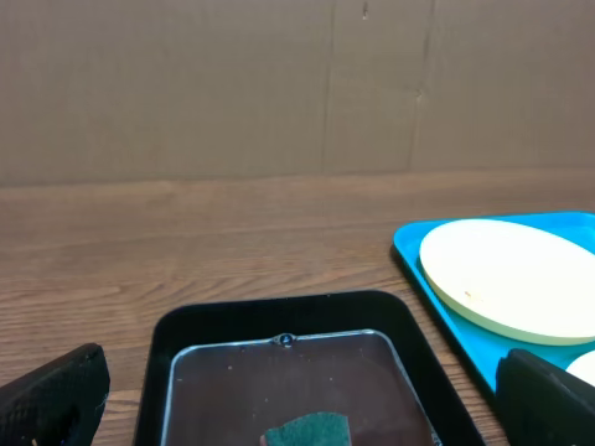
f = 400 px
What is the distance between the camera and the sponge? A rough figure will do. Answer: Approx. 0.23 m
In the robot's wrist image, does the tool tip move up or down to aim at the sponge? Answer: Down
